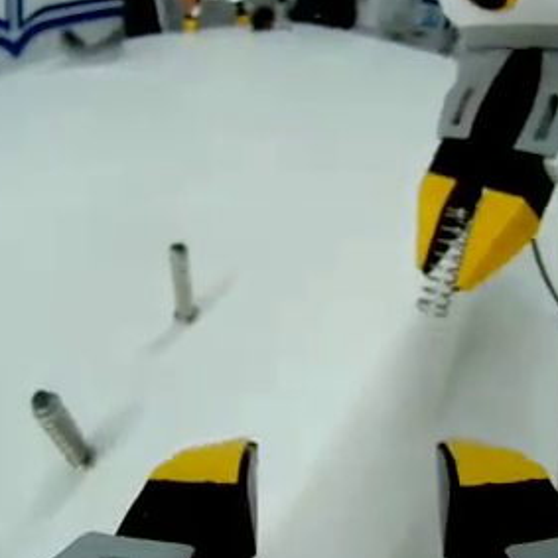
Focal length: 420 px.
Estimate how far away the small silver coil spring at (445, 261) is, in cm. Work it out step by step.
Actual size: about 5.2 cm
Edge pixels: (431, 313), (460, 209)
Size in the image = sqrt((460 - 431)^2 + (313 - 209)^2) = 108 px
Depth = focal length * actual size / size in the image = 420 * 5.2 / 108 = 20.2 cm
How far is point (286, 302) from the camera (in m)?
0.294
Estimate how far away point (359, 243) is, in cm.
36.8
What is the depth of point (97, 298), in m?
0.262
